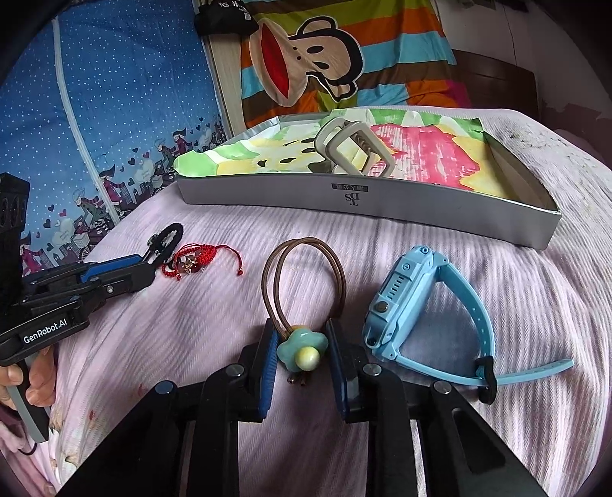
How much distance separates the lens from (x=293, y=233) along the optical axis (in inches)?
6.32

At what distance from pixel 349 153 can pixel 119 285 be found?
26.2 cm

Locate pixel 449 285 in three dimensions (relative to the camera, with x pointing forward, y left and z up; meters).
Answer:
(0.093, -0.067, -0.009)

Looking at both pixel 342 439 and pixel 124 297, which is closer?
pixel 342 439

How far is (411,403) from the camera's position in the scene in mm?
62

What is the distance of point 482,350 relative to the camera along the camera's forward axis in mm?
77

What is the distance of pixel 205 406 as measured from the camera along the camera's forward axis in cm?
5.8

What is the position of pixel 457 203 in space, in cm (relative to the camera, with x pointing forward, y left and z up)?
(11.9, -9.6, 3.9)

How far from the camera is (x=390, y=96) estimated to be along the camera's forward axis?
913 mm

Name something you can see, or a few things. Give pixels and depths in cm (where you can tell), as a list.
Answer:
- blue watch (417, 306): 9.2 cm
- brown hair tie (306, 275)
- grey box (367, 197): 14.5 cm

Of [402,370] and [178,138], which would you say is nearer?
[402,370]

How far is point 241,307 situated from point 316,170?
0.117 m

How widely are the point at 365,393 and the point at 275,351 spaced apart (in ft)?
0.150

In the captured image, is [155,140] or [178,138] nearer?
[155,140]

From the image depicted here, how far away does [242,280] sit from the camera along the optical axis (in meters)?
0.135

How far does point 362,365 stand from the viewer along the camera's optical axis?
3.23 inches

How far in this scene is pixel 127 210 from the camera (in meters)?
0.649

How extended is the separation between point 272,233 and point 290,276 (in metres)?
0.044
